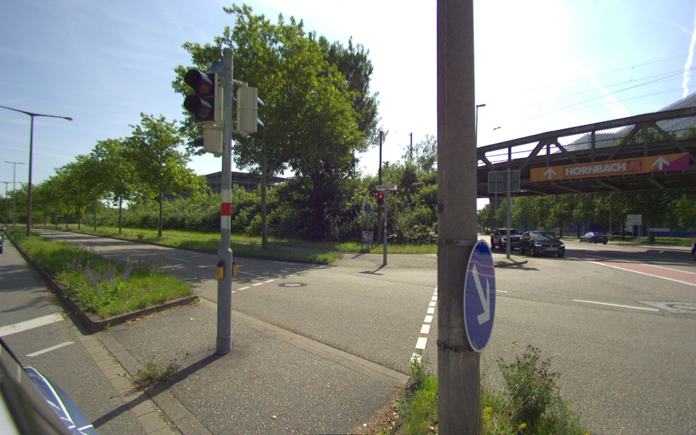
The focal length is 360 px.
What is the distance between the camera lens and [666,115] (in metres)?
22.7

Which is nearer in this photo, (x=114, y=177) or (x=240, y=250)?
(x=240, y=250)

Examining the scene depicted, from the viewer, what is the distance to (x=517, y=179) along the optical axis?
18879mm

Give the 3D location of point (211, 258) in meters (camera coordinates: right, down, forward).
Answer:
(-6.84, 2.14, 18.92)

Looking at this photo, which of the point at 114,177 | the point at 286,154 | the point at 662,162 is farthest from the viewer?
the point at 114,177

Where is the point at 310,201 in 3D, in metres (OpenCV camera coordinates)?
(-2.85, -1.24, 31.71)

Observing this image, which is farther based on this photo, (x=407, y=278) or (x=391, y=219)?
(x=391, y=219)

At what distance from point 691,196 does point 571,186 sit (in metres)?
29.3

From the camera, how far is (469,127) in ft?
6.36

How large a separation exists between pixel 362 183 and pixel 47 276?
25.9 metres

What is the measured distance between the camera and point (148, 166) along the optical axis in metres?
32.9

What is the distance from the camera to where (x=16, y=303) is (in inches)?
273

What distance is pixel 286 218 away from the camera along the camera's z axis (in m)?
40.2

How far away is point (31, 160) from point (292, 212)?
72.6ft

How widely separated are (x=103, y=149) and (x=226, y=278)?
44.5m

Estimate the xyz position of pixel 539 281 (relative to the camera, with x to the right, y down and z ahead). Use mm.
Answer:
(6336, 2046, 11638)

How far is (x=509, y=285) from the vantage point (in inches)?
417

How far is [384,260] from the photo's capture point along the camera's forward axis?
709 inches

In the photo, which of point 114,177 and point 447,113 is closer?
point 447,113

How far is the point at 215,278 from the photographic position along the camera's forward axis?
34.6 ft

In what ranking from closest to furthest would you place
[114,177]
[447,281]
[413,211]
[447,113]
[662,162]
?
[447,113]
[447,281]
[662,162]
[413,211]
[114,177]

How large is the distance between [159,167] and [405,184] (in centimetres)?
2175

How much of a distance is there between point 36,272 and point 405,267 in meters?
12.8
